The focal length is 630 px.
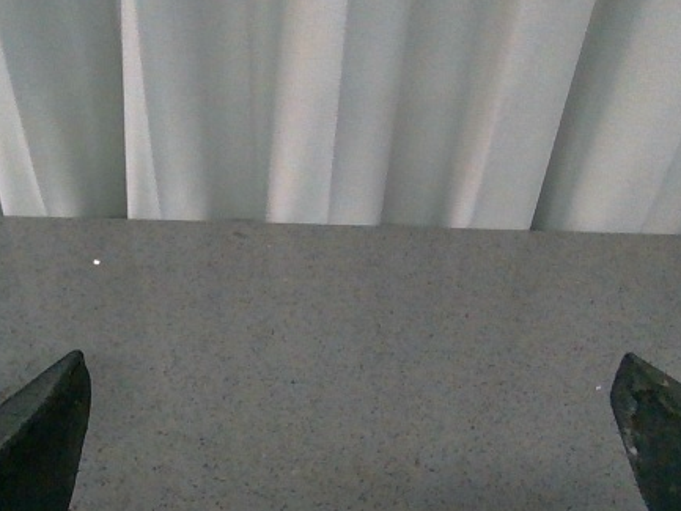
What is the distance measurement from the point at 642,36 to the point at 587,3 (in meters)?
0.070

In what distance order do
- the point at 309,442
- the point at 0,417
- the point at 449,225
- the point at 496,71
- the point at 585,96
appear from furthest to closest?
the point at 449,225
the point at 585,96
the point at 496,71
the point at 309,442
the point at 0,417

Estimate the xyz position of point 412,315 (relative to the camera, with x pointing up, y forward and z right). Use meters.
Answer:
(-0.052, 0.555, 0.062)

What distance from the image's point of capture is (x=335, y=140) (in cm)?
63.0

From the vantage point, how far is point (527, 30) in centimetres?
56.2

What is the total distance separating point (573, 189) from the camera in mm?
701

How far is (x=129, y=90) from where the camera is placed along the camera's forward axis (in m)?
0.565

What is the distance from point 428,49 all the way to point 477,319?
0.843ft

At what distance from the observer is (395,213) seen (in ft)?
2.337

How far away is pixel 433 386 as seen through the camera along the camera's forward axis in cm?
48.2

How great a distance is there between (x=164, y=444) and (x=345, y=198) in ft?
1.136

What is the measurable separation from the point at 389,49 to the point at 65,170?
350mm

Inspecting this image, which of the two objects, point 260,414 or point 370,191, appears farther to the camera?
point 370,191

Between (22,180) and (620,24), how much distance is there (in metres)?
0.598

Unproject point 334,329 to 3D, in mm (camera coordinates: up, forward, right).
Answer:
(-62, 528, -6)

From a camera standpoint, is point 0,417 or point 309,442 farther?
point 309,442

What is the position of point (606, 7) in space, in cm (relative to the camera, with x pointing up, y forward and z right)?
(22.7, 58.7, 24.2)

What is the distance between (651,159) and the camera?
2.169 ft

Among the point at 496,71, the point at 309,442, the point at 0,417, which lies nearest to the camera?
the point at 0,417

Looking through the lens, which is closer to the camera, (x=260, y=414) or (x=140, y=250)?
(x=260, y=414)

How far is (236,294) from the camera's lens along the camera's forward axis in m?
0.558

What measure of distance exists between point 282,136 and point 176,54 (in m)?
0.132

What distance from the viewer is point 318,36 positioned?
557 mm
